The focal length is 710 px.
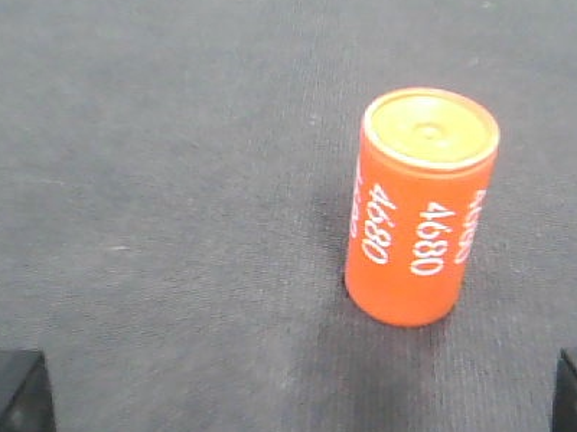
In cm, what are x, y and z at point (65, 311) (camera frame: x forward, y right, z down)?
(26.9, -8.2, 3.5)

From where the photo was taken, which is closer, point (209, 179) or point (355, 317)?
point (355, 317)

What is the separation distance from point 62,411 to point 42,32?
0.834 ft

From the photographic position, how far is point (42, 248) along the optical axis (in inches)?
11.48

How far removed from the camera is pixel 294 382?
25.1 cm

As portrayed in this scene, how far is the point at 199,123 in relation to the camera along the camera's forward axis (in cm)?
35.8

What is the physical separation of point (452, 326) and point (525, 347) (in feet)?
0.090

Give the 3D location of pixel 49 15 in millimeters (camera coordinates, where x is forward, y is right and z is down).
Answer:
(431, -143, -121)

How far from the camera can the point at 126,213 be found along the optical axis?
308 millimetres

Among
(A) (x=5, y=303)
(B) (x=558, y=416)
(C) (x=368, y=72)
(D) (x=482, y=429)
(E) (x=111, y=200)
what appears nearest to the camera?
(B) (x=558, y=416)

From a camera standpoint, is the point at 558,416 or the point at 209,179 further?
the point at 209,179

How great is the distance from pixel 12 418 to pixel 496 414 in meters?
0.189

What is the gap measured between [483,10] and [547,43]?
5.0 centimetres

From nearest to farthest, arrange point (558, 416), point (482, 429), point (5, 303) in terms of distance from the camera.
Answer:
point (558, 416) → point (482, 429) → point (5, 303)

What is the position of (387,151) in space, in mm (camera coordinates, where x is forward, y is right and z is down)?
(214, 30, -19)

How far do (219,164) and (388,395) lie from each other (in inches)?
5.41

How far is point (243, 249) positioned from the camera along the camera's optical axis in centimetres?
29.5

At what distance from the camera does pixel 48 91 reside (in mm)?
373

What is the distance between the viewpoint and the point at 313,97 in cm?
38.0

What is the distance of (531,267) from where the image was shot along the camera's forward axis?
0.978 feet

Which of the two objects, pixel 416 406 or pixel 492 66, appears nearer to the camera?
pixel 416 406

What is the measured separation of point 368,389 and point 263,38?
24.2cm

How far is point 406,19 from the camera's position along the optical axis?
17.61 inches
